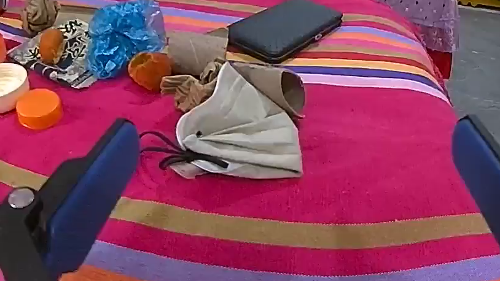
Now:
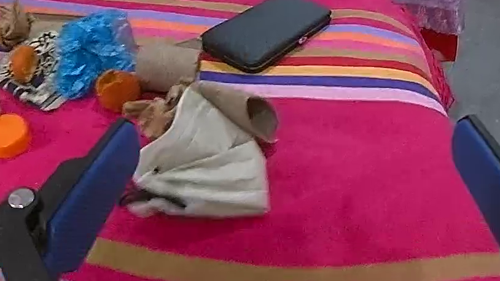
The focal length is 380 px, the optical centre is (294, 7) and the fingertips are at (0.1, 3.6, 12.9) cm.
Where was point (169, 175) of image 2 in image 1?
[212, 137]
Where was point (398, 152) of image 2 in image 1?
[412, 131]
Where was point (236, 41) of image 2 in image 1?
[258, 35]
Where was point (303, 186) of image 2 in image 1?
[329, 156]
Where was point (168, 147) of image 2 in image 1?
[209, 114]
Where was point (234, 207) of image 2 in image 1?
[271, 168]
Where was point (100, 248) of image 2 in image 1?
[143, 208]
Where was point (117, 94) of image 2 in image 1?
[151, 73]
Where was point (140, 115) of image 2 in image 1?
[177, 90]
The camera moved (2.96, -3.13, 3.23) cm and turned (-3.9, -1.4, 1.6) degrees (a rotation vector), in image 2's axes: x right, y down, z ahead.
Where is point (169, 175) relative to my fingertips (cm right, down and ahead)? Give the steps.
Match in image 1: (212, 137)
Lens distortion: too large to triangulate
Depth by eye: about 20.4 cm
Right of the camera: about -7.5 cm
Down from the camera: about 10.1 cm
Offset = (right, down, depth) - fingertips = (-7.5, 10.1, 20.4) - (0.1, 3.6, 12.9) = (-7.6, 6.5, 7.5) cm
Between the fingers? no
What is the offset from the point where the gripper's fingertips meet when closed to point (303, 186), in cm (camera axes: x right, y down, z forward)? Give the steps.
Match in image 1: (329, 156)
Lens distortion: too large to triangulate
Depth by eye: about 23.7 cm
Right of the camera: about 0.6 cm
Down from the camera: about 12.1 cm
Offset = (right, down, depth) - fingertips = (0.6, 12.1, 23.7) - (0.1, 3.6, 12.9) = (0.5, 8.5, 10.8) cm
Between the fingers? no
